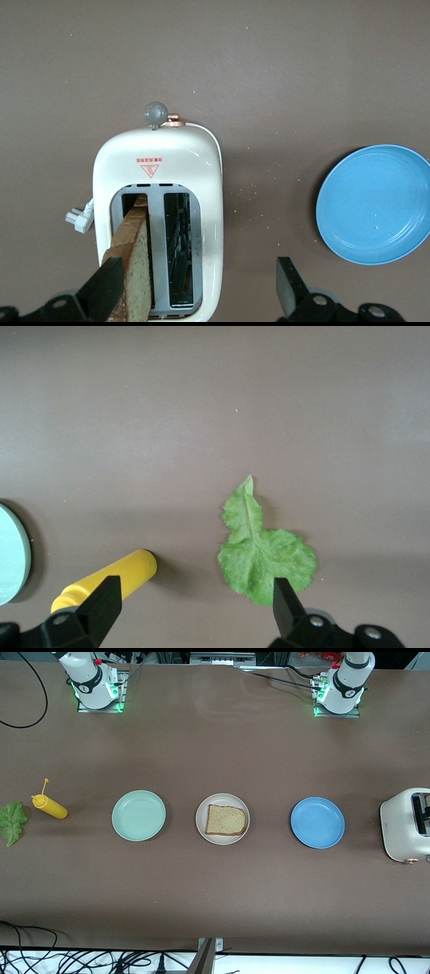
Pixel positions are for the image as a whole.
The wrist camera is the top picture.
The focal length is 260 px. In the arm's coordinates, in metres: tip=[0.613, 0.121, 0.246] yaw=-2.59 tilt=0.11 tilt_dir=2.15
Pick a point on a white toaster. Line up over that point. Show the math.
White toaster: pixel (201, 161)
Where the gripper would land: (206, 208)
Offset right in the image ≈ -0.003 m
Offset up in the image ≈ 0.047 m
Image right, in the arm's axes = (cos(yaw), sin(yaw)) = (cos(-2.59), sin(-2.59)) = (-0.852, -0.524)
Image up, in the arm's axes = (-sin(yaw), cos(yaw)) = (0.524, -0.852)
Move = offset right × image right + offset up × image up = -0.003 × (-0.852, -0.524) + 0.047 × (0.524, -0.852) = (0.027, -0.038) m
New position = tip + move = (0.613, 0.121) + (0.027, -0.038) = (0.640, 0.083) m
Distance to move = √(0.027² + (-0.038)²) = 0.047 m
Lined up to begin with (within 0.02 m)? 0.047 ≥ 0.02, so no
